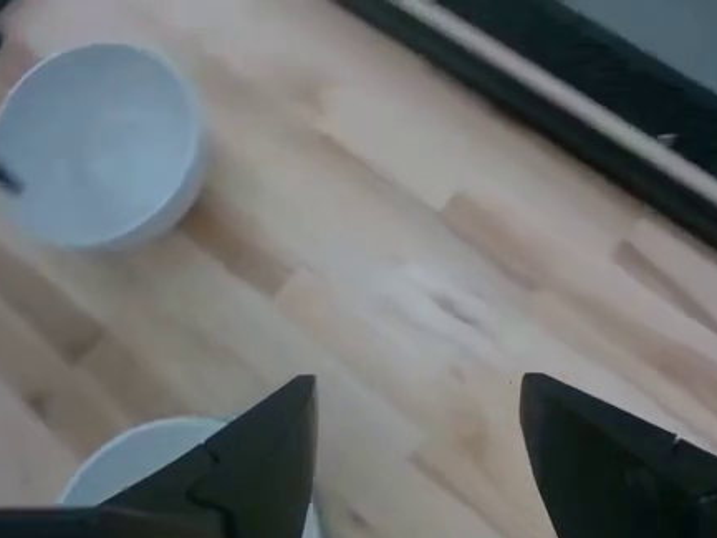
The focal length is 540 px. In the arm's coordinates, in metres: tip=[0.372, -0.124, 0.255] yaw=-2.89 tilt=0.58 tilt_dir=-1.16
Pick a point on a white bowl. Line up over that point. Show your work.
White bowl: pixel (98, 141)
Where the gripper would land: (425, 411)
Offset right in the picture: about -0.252 m
Offset up in the picture: about 0.208 m
Picture right, in the arm's axes = (cos(yaw), sin(yaw)) = (cos(-2.89), sin(-2.89)) = (-0.969, -0.249)
Picture up, in the arm's axes = (-sin(yaw), cos(yaw)) = (0.249, -0.969)
Move = offset right * picture right + offset up * picture up = -0.252 * (-0.969, -0.249) + 0.208 * (0.249, -0.969) = (0.296, -0.139) m
Goal = tip + move = (0.372, -0.124) + (0.296, -0.139) = (0.668, -0.263) m
Length of the move = sqrt(0.296^2 + (-0.139)^2) = 0.327 m
Lined up already (within 0.02 m)? 0.327 >= 0.02, so no
